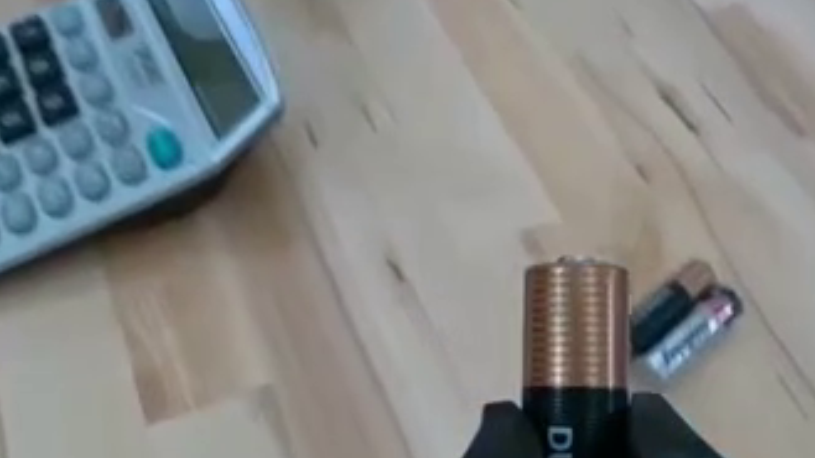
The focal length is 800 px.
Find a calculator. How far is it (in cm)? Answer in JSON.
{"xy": [75, 117], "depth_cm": 30.8}
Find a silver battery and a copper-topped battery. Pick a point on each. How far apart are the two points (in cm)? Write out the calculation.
Silver battery: at (697, 332), depth ≈ 28.9 cm
Copper-topped battery: at (578, 288), depth ≈ 10.4 cm
Offset across the image ≈ 7.0 cm
Depth offset = 28.9 − 10.4 = 18.5 cm
Total distance = √(offset across the image² + depth offset²) = √(7.0² + 18.5²) = 19.8 cm
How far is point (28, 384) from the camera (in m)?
0.273
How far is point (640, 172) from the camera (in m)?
0.343
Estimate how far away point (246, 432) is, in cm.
27.0
